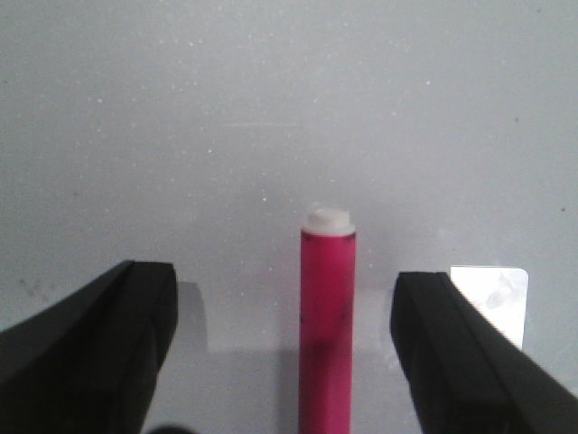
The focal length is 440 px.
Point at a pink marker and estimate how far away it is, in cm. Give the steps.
Position in the image: (328, 232)
Edge pixels: (301, 320), (351, 321)
Apparent span = √((351 − 301)² + (321 − 320)²) = 50 px
Physical span ≈ 1.5 cm
Distance = focal length × physical span / apparent span = 440 × 1.5 / 50 = 13.2 cm
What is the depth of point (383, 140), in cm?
13.4
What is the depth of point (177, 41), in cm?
13.0
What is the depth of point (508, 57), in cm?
13.2
